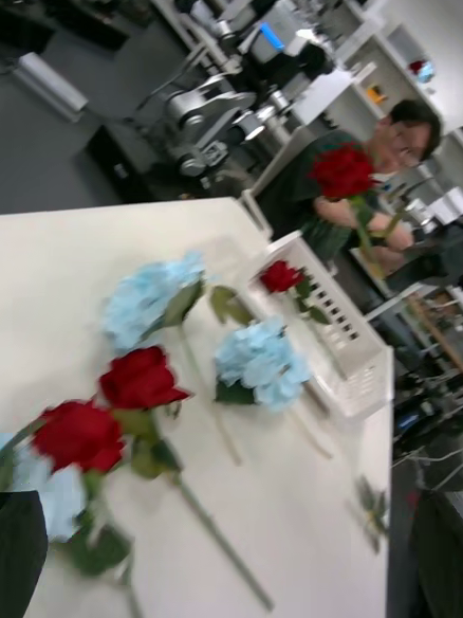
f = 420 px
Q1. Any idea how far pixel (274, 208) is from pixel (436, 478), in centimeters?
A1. The distance is about 274.6 centimeters.

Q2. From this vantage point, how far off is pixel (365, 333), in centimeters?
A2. The camera is 98.5 centimeters from pixel (365, 333).

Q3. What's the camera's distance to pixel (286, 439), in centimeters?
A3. Around 66.0 centimeters.

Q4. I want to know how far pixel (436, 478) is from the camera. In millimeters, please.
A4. Somewhere near 3160 millimeters.

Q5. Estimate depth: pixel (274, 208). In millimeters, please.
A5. I'd say 1464 millimeters.

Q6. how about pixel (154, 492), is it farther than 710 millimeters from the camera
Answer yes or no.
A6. No.

